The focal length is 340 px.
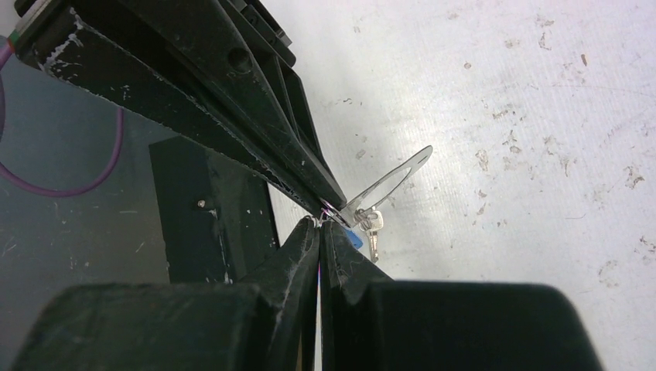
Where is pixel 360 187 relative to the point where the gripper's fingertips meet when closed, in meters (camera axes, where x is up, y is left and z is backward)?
(0.015, -0.040, -0.209)

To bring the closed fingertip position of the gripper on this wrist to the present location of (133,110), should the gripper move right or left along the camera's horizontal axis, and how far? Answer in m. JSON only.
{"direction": "left", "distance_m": 0.066}

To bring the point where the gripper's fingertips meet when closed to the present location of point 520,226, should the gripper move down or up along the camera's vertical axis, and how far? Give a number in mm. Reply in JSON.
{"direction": "down", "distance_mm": 22}

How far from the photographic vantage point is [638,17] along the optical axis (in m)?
0.325

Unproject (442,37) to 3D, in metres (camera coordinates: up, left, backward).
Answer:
(0.158, -0.125, -0.359)

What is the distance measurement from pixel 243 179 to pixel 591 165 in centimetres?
35.5

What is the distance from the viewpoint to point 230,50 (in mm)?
119

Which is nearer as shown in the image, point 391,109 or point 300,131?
point 300,131

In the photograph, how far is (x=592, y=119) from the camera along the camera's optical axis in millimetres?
323

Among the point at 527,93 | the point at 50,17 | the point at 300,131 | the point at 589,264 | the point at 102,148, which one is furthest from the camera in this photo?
the point at 102,148

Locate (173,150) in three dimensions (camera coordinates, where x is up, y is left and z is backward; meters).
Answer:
(0.041, 0.182, -0.400)

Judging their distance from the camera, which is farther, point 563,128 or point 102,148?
point 102,148

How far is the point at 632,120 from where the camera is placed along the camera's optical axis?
12.45 inches

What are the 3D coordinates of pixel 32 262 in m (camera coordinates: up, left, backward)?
(-0.100, 0.376, -0.426)

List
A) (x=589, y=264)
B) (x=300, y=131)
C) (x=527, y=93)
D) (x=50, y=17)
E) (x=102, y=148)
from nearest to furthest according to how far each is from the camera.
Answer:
(x=50, y=17) → (x=300, y=131) → (x=589, y=264) → (x=527, y=93) → (x=102, y=148)

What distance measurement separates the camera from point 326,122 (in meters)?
0.373

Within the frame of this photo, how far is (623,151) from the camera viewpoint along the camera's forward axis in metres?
0.315

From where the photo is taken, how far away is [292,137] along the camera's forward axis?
0.455 feet

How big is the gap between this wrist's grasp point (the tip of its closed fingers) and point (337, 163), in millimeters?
220

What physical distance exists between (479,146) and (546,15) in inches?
6.00

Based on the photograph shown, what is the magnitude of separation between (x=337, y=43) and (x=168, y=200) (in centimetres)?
26.9

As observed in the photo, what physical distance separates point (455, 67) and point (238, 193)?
0.272 metres

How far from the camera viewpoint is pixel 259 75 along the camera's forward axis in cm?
12.6

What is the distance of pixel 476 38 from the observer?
352 mm

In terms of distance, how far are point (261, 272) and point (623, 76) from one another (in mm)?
406

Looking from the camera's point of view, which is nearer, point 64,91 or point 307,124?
point 307,124

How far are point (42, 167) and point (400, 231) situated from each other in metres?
0.465
